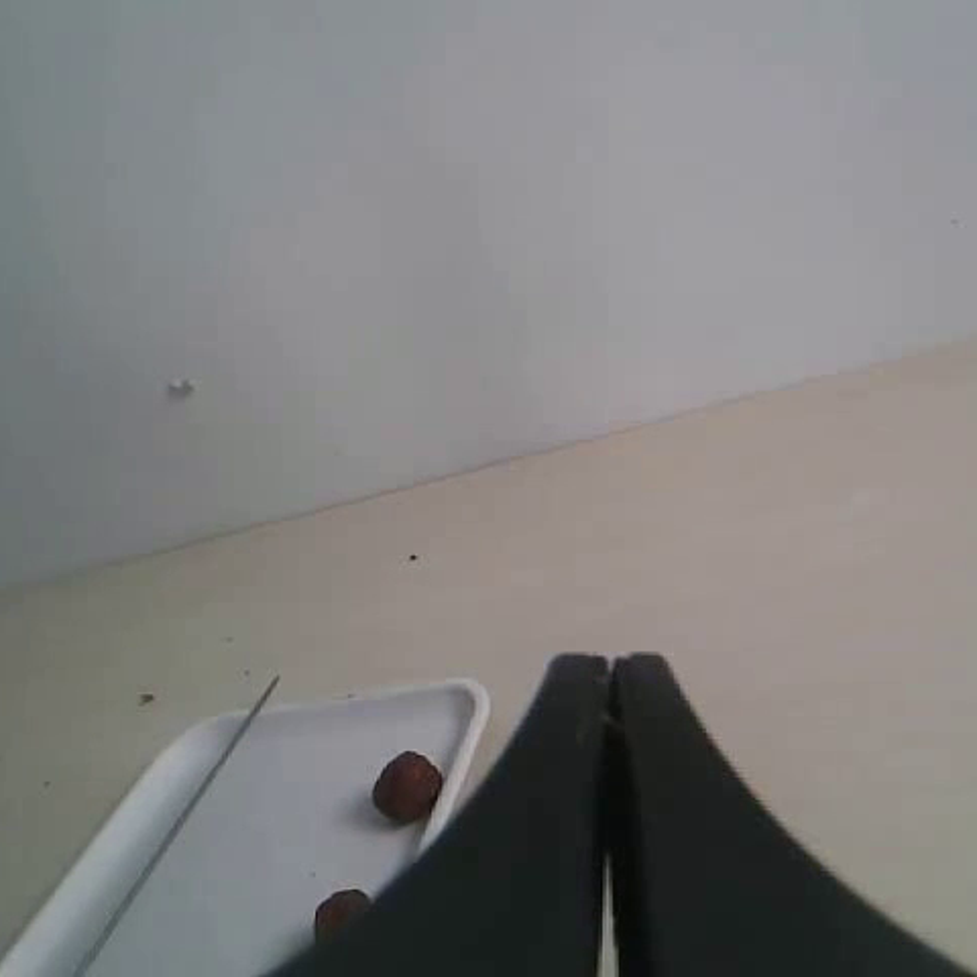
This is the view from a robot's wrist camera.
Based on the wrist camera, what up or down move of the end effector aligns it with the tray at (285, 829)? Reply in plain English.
In the end effector frame, the vertical misalignment between the approach axis and the tray at (285, 829) is 0.242 meters down.

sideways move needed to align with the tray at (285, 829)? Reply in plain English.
The TCP must translate sideways to align with the tray at (285, 829), by 0.138 meters left.

